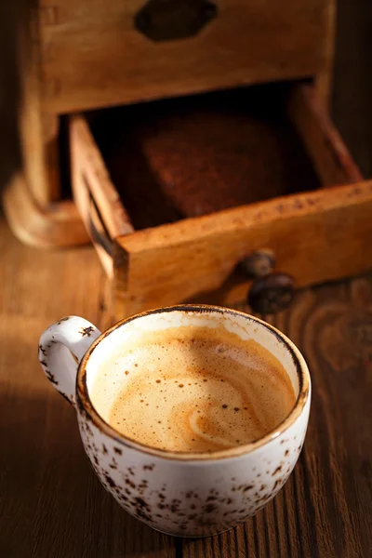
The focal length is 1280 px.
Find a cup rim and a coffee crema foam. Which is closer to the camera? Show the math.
Cup rim: at (193, 457), depth: about 41.4 cm
Coffee crema foam: at (192, 390), depth: about 47.2 cm
Depths: 41.4 < 47.2
Answer: cup rim
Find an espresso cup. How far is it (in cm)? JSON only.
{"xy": [166, 471], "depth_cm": 41.6}
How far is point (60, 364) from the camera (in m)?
0.47
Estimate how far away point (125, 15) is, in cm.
58.0
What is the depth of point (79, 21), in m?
0.57
